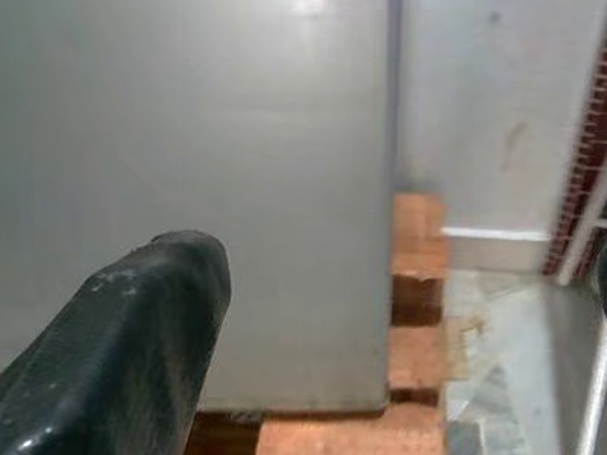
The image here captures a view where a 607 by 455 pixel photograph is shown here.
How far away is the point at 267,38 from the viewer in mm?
439

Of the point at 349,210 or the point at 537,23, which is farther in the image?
the point at 537,23

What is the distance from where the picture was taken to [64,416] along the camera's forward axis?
2.35 inches

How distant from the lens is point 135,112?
1.609 feet

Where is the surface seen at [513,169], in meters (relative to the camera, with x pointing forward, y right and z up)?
(0.987, 0.346, 0.097)

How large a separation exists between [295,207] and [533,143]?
574 millimetres

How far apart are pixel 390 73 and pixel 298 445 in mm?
455

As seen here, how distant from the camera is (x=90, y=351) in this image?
0.07m

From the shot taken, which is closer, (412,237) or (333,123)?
(333,123)

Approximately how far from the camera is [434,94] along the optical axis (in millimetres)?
930

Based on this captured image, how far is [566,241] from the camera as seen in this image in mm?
1031

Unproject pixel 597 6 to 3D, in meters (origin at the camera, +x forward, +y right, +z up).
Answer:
(0.815, 0.408, 0.309)

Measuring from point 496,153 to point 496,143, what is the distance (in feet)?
0.07

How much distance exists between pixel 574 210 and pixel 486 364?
0.969 ft

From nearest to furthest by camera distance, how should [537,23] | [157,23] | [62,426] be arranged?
[62,426] → [157,23] → [537,23]

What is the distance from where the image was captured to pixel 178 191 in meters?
0.53

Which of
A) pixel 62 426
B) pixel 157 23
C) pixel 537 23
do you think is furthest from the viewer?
pixel 537 23

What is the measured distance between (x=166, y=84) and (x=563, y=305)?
33.03 inches

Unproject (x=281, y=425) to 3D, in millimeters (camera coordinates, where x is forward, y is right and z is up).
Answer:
(737, -25, -234)

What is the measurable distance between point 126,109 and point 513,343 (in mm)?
758

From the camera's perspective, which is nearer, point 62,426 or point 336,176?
point 62,426

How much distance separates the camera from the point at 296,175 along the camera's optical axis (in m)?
0.51

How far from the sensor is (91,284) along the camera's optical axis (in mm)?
79
